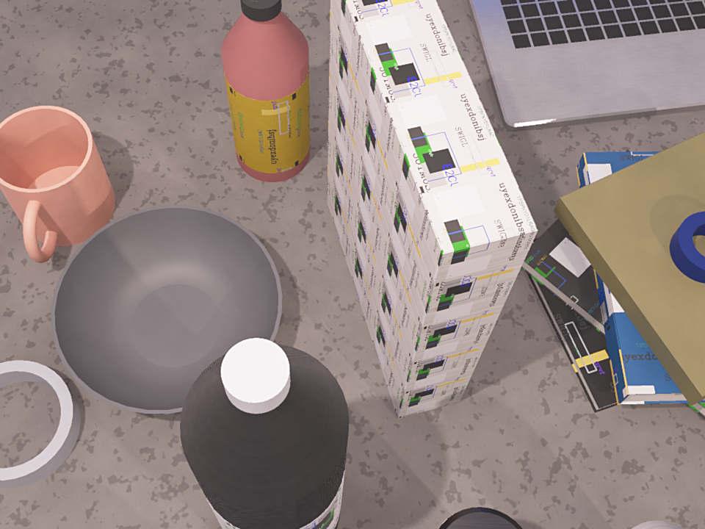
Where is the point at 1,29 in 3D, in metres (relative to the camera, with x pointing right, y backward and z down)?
(-0.347, -0.866, -0.233)

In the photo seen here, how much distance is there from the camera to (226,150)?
0.810 meters

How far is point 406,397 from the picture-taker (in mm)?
654

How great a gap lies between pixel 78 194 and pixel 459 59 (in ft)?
1.161

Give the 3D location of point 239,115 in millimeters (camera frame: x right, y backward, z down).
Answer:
(-93, -722, -123)

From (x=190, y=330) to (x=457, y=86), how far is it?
1.108 ft

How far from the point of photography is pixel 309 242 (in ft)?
2.525

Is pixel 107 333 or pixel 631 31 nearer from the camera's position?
pixel 107 333

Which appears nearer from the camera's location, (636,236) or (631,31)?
(636,236)

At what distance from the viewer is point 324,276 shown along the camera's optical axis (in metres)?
0.755

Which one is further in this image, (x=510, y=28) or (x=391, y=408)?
(x=510, y=28)

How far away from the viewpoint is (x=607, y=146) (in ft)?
2.714

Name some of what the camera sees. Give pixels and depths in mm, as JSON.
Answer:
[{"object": "bowl", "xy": [161, 304], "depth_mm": 734}, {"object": "bottle", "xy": [267, 438], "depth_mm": 409}]

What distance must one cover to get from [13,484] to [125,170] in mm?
290

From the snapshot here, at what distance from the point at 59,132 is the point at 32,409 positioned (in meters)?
0.233

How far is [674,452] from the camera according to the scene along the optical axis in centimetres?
69.6

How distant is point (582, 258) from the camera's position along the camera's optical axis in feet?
2.434

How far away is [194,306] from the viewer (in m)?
0.734
